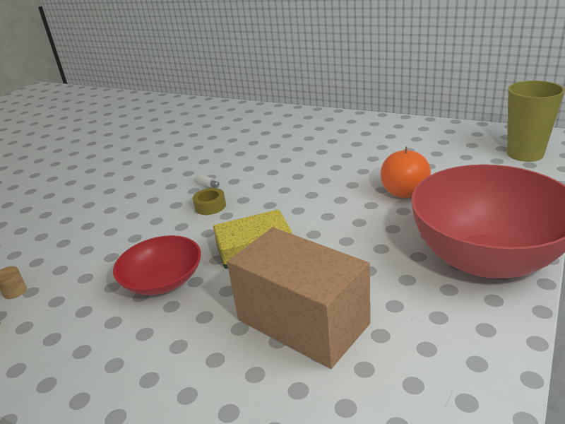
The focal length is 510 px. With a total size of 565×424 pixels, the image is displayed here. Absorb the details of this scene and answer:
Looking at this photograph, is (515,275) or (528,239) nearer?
(515,275)

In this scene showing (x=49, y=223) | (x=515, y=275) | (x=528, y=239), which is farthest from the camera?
(x=49, y=223)

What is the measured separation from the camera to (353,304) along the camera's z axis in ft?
1.62

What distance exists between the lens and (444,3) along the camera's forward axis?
973 mm

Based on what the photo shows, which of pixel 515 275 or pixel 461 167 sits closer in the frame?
pixel 515 275

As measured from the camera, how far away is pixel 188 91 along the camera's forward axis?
54.52 inches

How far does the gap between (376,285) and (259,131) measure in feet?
1.67

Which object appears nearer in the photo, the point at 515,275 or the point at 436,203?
the point at 515,275

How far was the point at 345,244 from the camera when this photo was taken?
2.181 feet

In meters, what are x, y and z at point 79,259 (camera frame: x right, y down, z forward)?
(-0.277, 0.065, 0.697)

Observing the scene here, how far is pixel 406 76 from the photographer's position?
3.544ft

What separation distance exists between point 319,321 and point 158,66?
1.11 meters

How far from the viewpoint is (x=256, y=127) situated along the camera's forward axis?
103.2 centimetres

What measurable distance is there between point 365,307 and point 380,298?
0.195 ft

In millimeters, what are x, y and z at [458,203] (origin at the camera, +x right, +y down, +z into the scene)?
(228, -11, 663)

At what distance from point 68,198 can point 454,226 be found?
61.1 centimetres

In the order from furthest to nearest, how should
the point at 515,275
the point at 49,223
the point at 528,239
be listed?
the point at 49,223, the point at 528,239, the point at 515,275

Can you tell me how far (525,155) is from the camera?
2.614ft

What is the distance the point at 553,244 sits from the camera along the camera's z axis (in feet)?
1.65

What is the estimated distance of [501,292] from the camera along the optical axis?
1.840 ft

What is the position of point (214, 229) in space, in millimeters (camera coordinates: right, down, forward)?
(-89, 23, 670)

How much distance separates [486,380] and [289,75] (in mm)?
900

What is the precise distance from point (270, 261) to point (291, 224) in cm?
20.8
